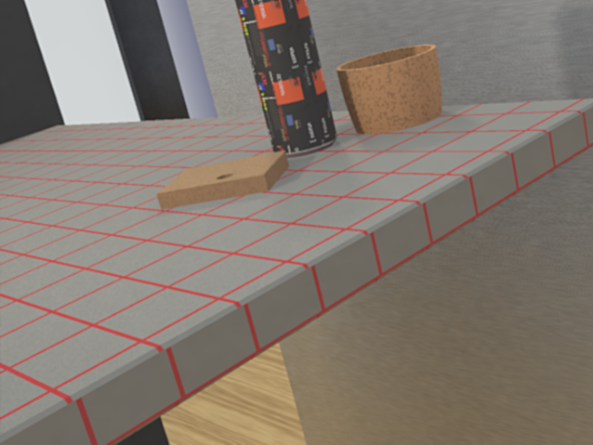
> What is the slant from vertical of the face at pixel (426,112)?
10 degrees
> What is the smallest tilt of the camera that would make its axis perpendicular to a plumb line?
17 degrees
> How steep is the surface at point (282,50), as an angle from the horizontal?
90 degrees
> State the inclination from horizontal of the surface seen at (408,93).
85 degrees
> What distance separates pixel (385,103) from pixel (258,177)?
13.7cm
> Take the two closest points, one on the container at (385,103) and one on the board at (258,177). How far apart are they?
7.8cm
